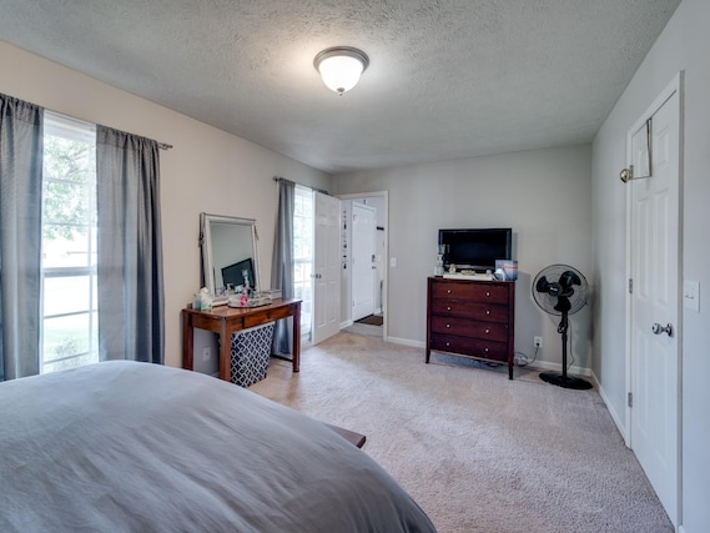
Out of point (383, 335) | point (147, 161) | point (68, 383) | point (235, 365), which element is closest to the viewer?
point (68, 383)

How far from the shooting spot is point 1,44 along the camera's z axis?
179 centimetres

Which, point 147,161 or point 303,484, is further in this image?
point 147,161

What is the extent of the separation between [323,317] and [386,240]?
1.38 m

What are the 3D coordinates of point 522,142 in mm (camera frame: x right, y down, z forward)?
(1736, -1290, 3522)

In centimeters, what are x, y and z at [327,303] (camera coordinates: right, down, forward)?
(-40, 53, 464)

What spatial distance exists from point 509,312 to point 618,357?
38.2 inches

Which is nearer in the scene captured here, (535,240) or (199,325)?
(199,325)

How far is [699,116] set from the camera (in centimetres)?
141

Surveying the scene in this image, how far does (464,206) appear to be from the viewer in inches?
161

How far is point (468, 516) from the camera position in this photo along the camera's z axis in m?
1.63

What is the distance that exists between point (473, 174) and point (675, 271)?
269cm

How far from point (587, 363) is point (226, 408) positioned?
3756mm

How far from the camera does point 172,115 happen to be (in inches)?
107

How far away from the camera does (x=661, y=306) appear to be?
1.79m

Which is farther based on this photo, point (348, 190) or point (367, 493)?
point (348, 190)

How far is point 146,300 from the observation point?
243 cm

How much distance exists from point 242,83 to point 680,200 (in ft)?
8.35

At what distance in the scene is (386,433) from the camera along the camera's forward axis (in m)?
2.32

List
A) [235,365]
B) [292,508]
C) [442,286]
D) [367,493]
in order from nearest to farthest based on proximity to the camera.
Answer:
1. [292,508]
2. [367,493]
3. [235,365]
4. [442,286]

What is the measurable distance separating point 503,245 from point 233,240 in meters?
2.91

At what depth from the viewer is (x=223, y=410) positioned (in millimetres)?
1071

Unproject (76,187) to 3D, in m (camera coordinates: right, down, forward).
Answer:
(-1.90, -0.54, 2.16)
